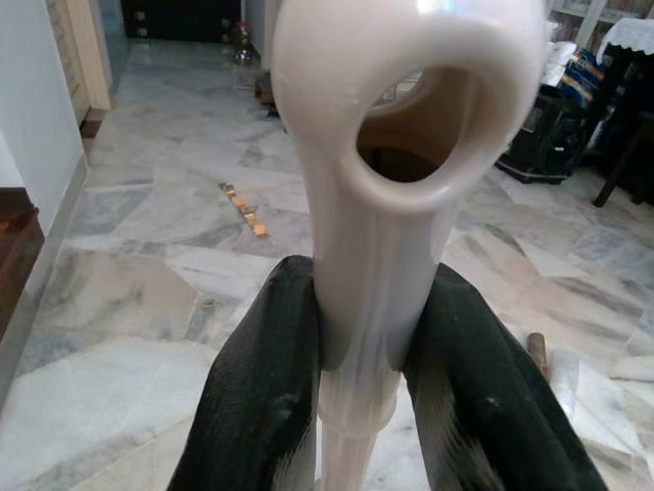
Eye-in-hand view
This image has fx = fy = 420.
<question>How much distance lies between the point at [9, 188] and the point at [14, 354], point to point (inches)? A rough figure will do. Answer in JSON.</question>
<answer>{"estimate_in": 16}</answer>
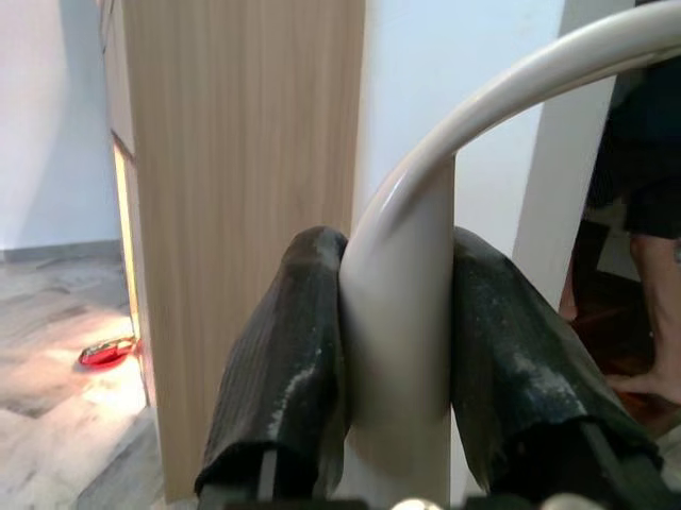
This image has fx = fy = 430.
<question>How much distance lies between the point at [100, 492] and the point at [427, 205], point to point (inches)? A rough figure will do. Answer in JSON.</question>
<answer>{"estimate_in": 50}</answer>
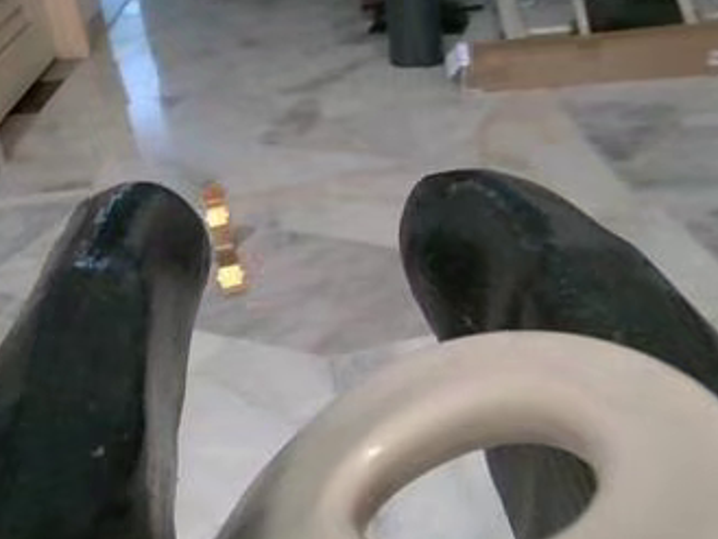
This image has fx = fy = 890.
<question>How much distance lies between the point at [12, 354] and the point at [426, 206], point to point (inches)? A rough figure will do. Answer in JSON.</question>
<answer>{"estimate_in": 2}</answer>
